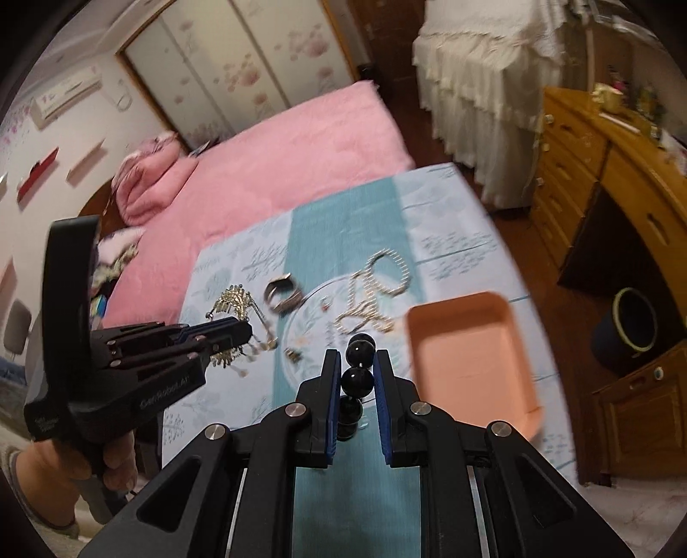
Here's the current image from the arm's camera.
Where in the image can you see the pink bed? [279, 163]
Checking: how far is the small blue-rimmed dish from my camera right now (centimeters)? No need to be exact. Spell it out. No small blue-rimmed dish visible.
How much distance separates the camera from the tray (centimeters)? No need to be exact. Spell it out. Twenty-nine centimetres.
